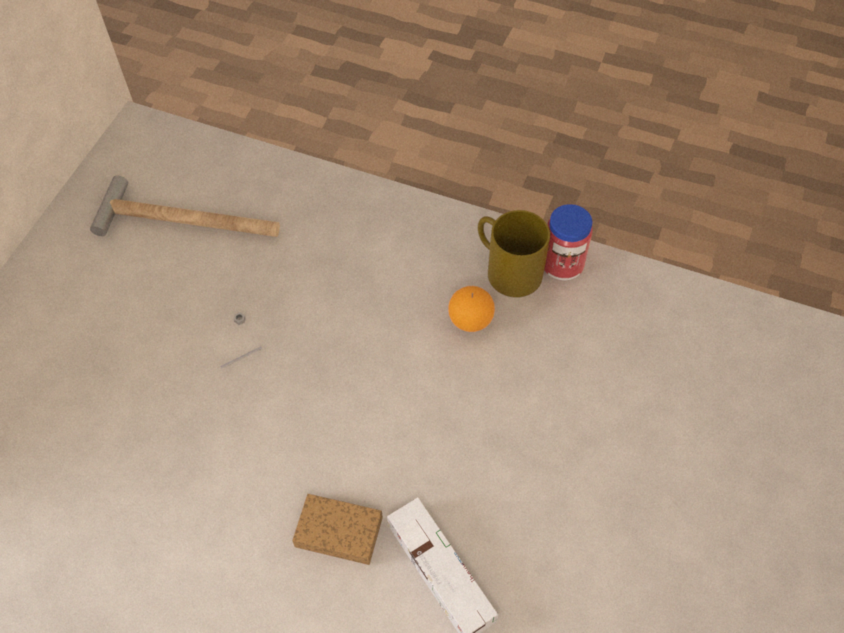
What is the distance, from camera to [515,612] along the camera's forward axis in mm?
1266

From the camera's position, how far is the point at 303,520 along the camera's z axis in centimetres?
130.4

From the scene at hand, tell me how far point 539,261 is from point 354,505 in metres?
0.460

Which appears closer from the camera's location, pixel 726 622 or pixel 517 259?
pixel 726 622

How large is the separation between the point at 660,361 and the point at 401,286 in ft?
1.377

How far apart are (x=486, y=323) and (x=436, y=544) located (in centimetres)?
35.3

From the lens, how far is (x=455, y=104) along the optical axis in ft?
9.810

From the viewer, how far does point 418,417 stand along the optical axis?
4.648ft

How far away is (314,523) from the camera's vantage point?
4.271 ft

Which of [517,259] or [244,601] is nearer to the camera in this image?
[244,601]

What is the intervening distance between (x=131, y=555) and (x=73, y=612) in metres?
0.100

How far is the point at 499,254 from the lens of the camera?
57.23 inches

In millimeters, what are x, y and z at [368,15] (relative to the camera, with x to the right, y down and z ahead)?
(-179, -1004, 3208)

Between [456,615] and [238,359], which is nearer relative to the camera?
[456,615]

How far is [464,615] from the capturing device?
4.025ft

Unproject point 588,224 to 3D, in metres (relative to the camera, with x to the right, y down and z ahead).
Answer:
(0.251, -0.139, 1.455)

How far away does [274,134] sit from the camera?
293.0 cm
